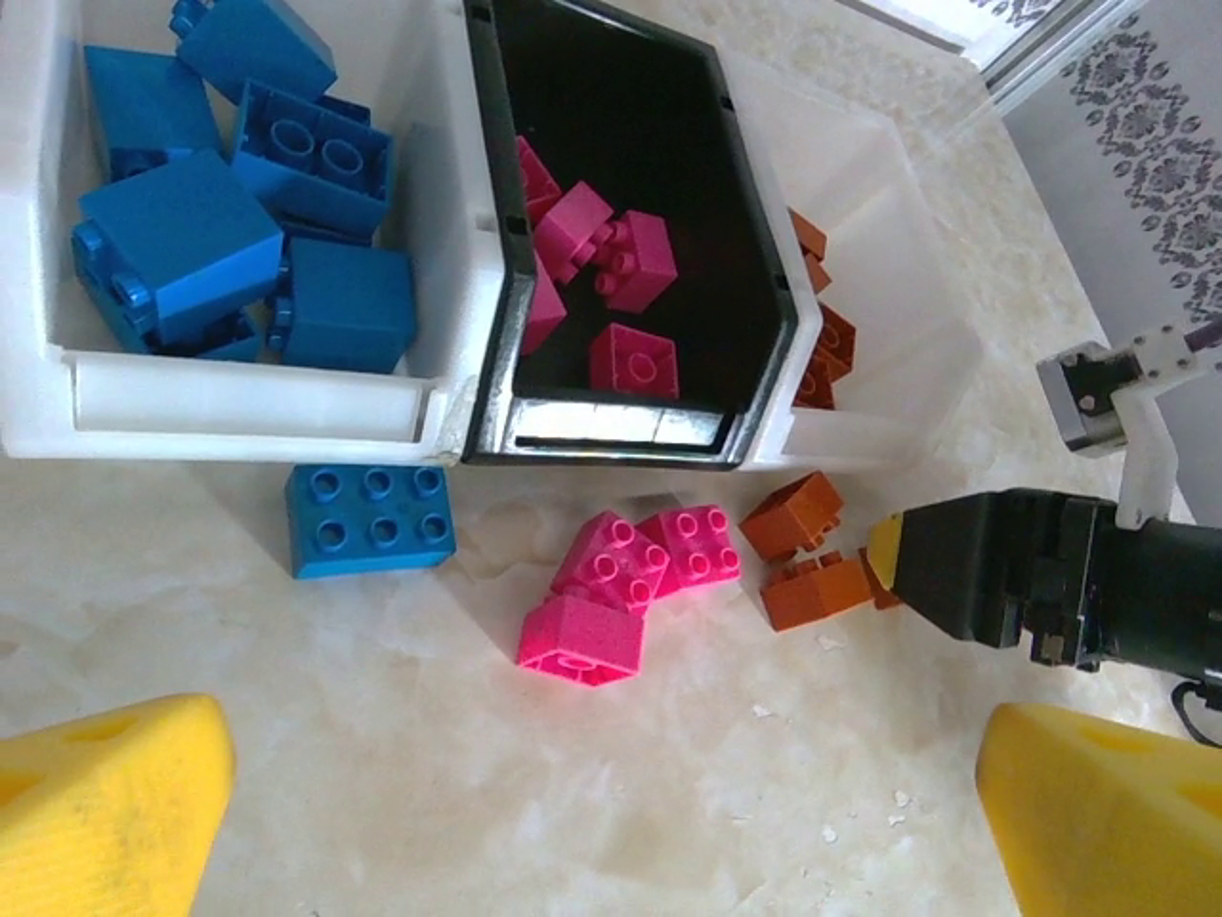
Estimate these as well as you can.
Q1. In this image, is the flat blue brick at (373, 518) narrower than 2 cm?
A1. no

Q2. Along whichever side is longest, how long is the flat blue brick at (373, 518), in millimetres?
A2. approximately 49 mm

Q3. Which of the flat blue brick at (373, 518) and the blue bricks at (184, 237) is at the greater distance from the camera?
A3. the flat blue brick

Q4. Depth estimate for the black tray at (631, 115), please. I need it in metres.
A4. approximately 0.343 m

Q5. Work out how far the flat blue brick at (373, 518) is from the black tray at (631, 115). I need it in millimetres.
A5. approximately 224 mm

